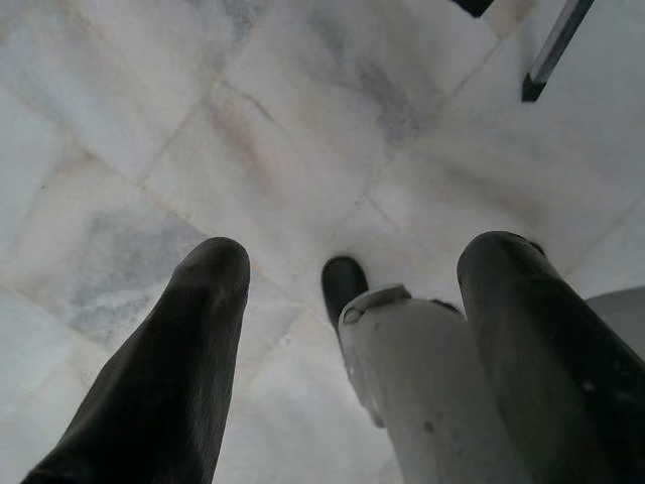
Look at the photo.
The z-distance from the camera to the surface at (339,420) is 631 millimetres.
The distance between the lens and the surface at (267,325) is 611 millimetres.
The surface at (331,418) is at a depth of 631 millimetres.
